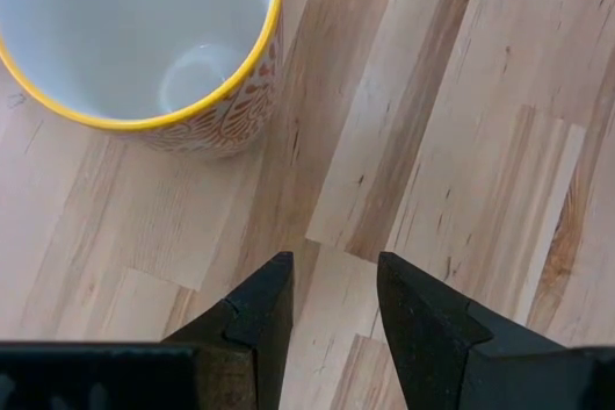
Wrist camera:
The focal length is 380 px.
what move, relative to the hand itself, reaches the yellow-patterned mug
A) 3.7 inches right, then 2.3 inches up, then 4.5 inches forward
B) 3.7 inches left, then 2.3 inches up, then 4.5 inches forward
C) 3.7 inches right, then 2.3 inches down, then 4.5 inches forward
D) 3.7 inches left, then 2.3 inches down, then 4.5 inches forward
B
